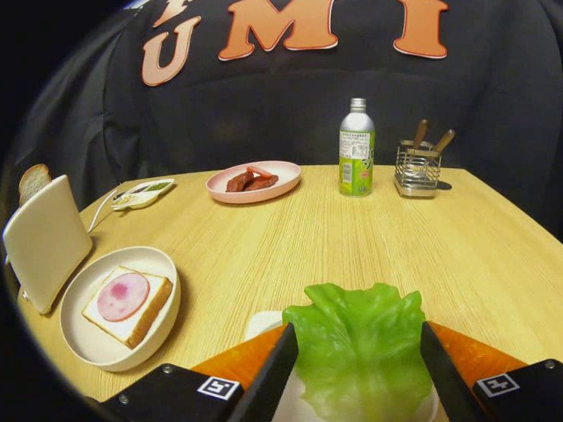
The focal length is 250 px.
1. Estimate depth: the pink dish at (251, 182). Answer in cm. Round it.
53 cm
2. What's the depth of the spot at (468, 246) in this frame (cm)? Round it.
25 cm
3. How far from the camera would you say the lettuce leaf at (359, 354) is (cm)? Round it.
13 cm
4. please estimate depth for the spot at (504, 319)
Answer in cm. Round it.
14 cm
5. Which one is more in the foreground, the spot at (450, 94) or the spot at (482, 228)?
the spot at (482, 228)
